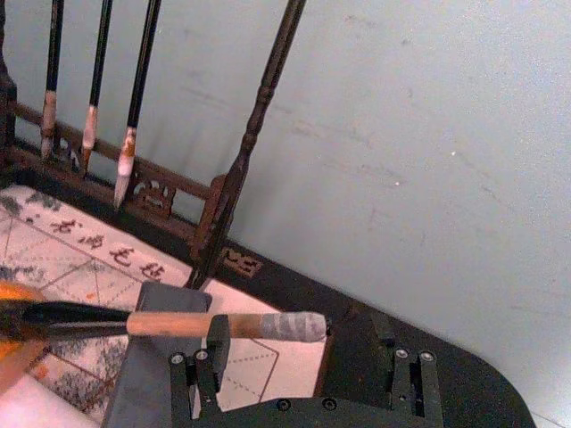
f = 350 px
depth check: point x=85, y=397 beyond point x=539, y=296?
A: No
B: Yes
A

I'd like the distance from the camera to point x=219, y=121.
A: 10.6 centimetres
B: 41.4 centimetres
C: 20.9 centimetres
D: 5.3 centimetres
B

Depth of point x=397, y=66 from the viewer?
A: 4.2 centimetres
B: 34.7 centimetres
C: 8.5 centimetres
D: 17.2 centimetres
B

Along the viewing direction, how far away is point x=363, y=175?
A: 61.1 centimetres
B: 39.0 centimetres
B

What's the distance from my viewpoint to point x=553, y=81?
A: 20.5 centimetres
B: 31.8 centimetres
B

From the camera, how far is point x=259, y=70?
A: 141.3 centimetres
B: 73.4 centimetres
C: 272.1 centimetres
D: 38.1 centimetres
D

